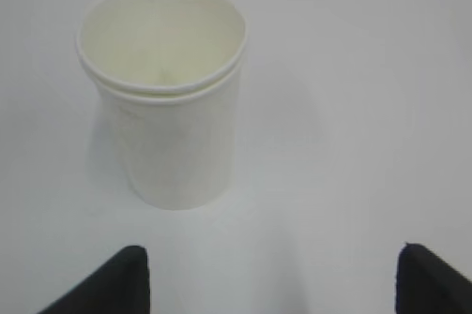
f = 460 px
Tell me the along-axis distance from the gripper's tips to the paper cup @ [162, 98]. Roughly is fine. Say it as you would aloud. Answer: Six centimetres
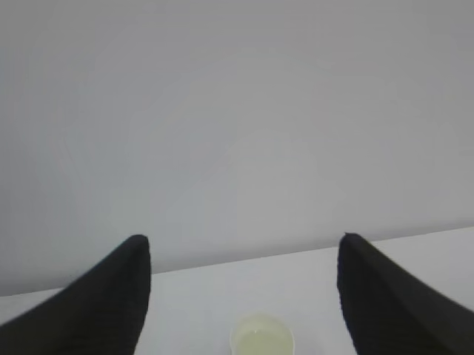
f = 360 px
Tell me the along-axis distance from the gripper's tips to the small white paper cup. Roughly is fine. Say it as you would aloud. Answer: Twenty centimetres
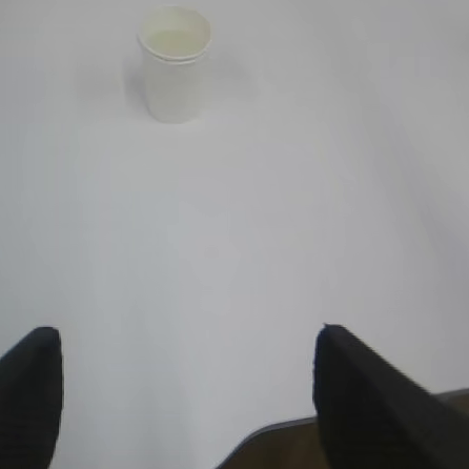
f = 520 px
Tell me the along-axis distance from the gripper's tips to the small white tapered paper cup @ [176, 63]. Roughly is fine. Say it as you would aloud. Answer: Thirty-five centimetres
